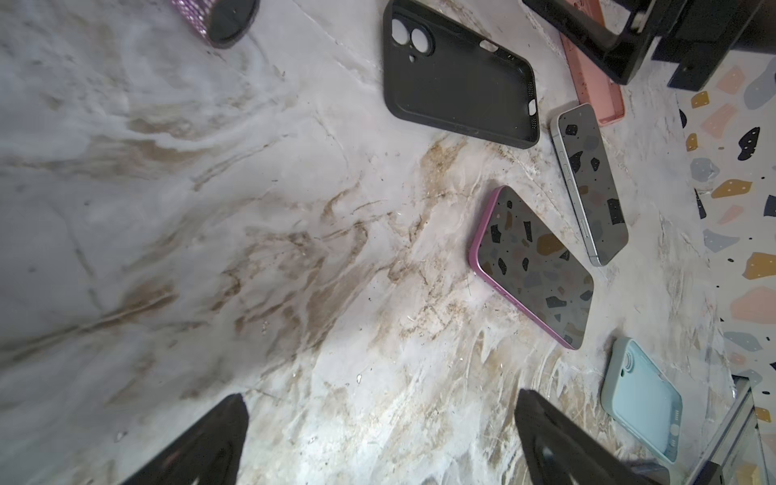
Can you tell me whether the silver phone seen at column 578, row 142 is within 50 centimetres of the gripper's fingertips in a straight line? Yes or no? Yes.
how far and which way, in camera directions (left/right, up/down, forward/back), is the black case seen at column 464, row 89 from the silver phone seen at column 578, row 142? Left 12.6 centimetres / up 1.8 centimetres / back 5.2 centimetres.
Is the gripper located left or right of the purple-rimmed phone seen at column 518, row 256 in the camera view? Left.
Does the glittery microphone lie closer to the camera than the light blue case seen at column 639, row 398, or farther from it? Closer.
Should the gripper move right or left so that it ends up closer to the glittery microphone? Left.
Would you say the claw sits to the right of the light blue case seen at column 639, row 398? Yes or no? No.
